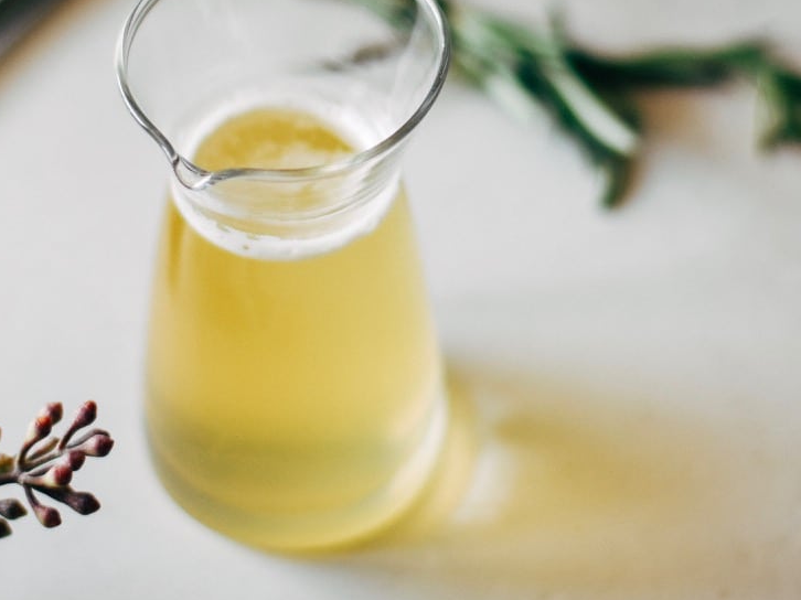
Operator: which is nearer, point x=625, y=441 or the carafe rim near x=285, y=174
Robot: carafe rim near x=285, y=174
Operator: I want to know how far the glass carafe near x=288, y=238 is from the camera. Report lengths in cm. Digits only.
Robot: 35.3
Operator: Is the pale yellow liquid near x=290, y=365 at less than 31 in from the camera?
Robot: Yes.
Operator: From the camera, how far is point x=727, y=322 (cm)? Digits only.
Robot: 42.6
